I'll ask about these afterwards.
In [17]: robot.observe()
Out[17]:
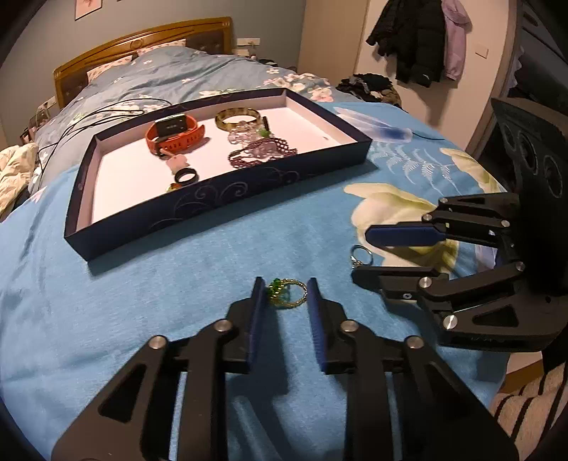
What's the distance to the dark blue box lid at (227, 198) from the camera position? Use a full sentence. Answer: The estimated depth of the dark blue box lid at (227, 198) from the camera is 16.5 centimeters.
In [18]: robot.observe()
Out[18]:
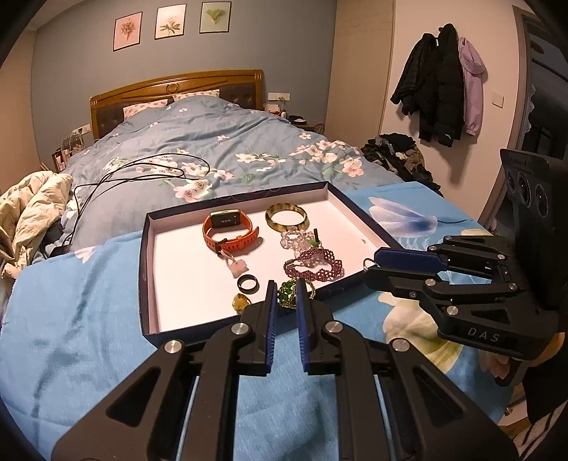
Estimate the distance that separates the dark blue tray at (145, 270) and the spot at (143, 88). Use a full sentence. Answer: As the crow flies, the dark blue tray at (145, 270) to the spot at (143, 88) is 218.5 centimeters.
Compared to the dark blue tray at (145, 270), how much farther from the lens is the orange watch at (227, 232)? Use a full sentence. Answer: Behind the dark blue tray at (145, 270), at a greater camera distance, sits the orange watch at (227, 232), by 9.3 centimeters.
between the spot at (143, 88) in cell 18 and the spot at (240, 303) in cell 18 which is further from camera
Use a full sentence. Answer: Comparing the spot at (143, 88) in cell 18 with the spot at (240, 303) in cell 18, the object at greater depth is the spot at (143, 88) in cell 18.
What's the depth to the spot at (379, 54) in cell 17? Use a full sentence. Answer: The spot at (379, 54) in cell 17 sits 111.6 centimeters from the camera.
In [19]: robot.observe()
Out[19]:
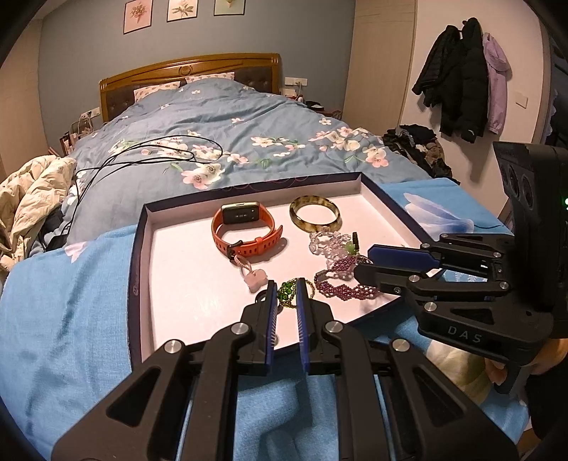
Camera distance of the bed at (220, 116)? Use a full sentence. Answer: Relative to the camera, the bed at (220, 116) sits at a depth of 94.2 centimeters.
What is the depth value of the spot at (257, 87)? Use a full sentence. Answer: The camera sees the spot at (257, 87) at a depth of 177.1 centimeters.
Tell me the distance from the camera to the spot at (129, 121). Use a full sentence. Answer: From the lens, the spot at (129, 121) is about 109.2 centimeters away.
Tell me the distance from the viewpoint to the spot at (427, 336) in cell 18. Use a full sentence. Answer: The spot at (427, 336) in cell 18 sits 17.8 centimeters from the camera.
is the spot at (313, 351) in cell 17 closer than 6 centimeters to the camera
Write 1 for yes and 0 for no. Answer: 0
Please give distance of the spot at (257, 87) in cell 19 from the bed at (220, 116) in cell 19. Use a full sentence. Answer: The 3D distance between the spot at (257, 87) in cell 19 and the bed at (220, 116) in cell 19 comes to 116.6 centimeters.
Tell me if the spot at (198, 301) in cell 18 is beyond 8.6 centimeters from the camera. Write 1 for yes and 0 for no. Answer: 1
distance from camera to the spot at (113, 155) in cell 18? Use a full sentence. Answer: The range from the camera to the spot at (113, 155) in cell 18 is 66.5 centimeters.
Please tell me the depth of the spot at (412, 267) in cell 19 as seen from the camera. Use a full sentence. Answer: The camera is separated from the spot at (412, 267) in cell 19 by 14.8 centimeters.
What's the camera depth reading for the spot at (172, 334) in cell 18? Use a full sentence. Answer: The spot at (172, 334) in cell 18 sits 14.8 centimeters from the camera.
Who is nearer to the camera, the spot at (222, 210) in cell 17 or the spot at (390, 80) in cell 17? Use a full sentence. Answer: Looking at the spot at (222, 210) in cell 17 and the spot at (390, 80) in cell 17, what sits nearer the lens is the spot at (222, 210) in cell 17.
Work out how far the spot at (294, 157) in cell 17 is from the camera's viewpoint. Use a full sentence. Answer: The range from the camera to the spot at (294, 157) in cell 17 is 16.9 centimeters.
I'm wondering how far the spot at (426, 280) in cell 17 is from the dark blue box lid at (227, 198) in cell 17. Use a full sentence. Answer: A string stretched from the dark blue box lid at (227, 198) in cell 17 to the spot at (426, 280) in cell 17 would measure 14.6 centimeters.
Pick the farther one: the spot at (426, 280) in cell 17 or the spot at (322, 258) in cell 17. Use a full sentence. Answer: Between the spot at (426, 280) in cell 17 and the spot at (322, 258) in cell 17, the greater distance from the camera belongs to the spot at (322, 258) in cell 17.
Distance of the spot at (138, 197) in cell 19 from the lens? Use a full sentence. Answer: Looking through the camera, the spot at (138, 197) in cell 19 is about 36.6 centimeters away.
